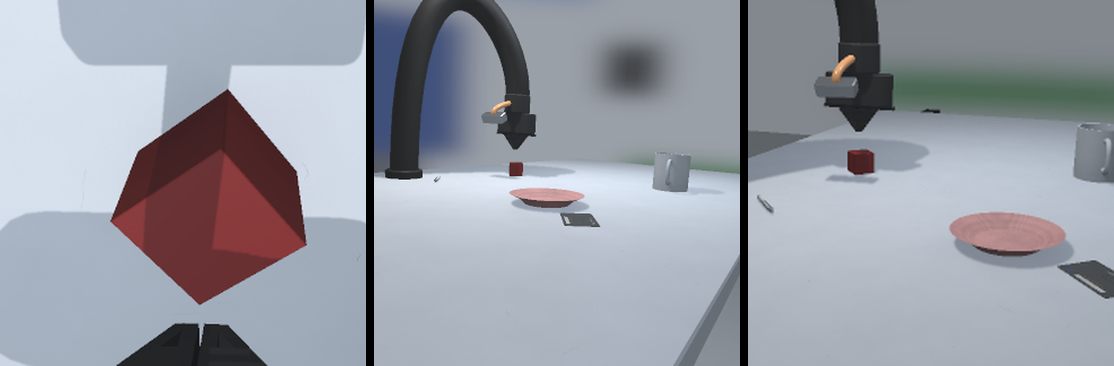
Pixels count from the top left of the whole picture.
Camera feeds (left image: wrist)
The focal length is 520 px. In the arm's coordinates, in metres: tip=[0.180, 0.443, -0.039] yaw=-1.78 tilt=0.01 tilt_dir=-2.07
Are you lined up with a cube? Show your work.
Cube: pixel (212, 201)
Going straight down, the gripper lands at: (215, 218)
Error right in the image: about -0.001 m
Error up in the image: about 0.006 m
Image right, in the arm's axes = (cos(yaw), sin(yaw)) = (cos(-1.78), sin(-1.78)) = (-0.208, -0.978)
Image up, in the arm's axes = (-sin(yaw), cos(yaw)) = (0.978, -0.208)
Move = error right * image right + error up * image up = -0.001 * (-0.208, -0.978) + 0.006 * (0.978, -0.208) = (0.006, 0.000) m
Target = tip + move = (0.180, 0.443) + (0.006, 0.000) = (0.186, 0.443) m
Distance to move = sqrt(0.006^2 + 0.000^2) = 0.006 m
Lined up (within 0.02 m)? 0.006 < 0.02, so yes
